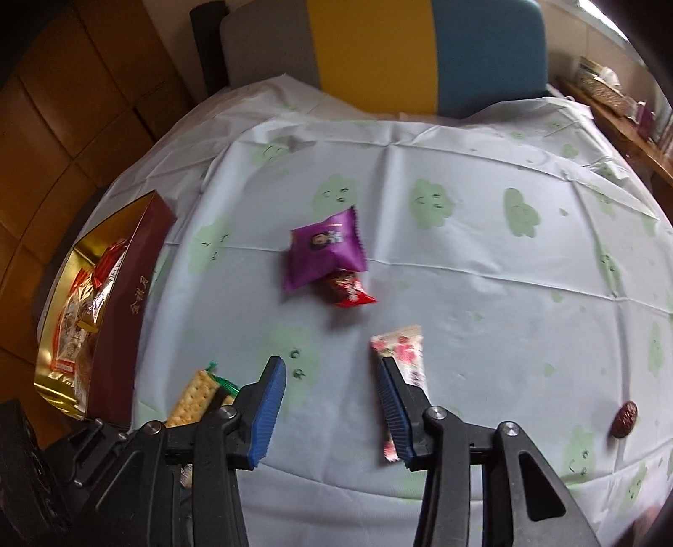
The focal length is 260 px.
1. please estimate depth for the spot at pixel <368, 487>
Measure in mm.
Approximately 128 millimetres
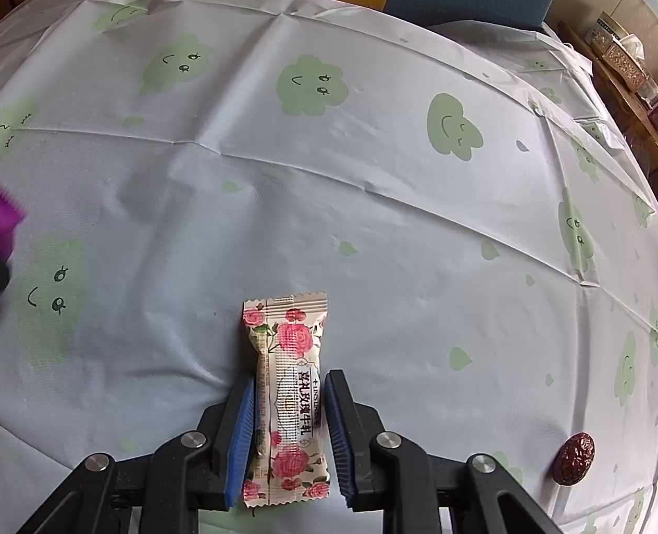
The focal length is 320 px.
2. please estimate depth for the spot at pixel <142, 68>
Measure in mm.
Approximately 162 millimetres
